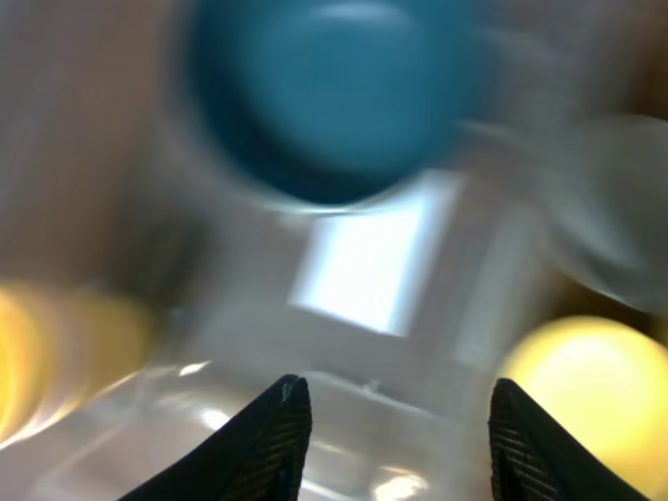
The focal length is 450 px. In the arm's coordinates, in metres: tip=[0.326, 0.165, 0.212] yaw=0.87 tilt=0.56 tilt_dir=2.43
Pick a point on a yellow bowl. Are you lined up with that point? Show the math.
Yellow bowl: at (603, 377)
Where the gripper would land: (393, 339)
Offset right in the image ≈ 0.146 m
Offset up in the image ≈ -0.027 m
Image right, in the arm's axes = (cos(yaw), sin(yaw)) = (cos(0.87), sin(0.87)) = (0.645, 0.764)
Image up, in the arm's axes = (-sin(yaw), cos(yaw)) = (-0.764, 0.645)
Move = offset right × image right + offset up × image up = 0.146 × (0.645, 0.764) + (-0.027) × (-0.764, 0.645) = (0.115, 0.094) m
New position = tip + move = (0.326, 0.165) + (0.115, 0.094) = (0.441, 0.259) m
Length of the move = √(0.115² + 0.094²) = 0.149 m
Lined up (within 0.02 m)? 0.149 ≥ 0.02, so no
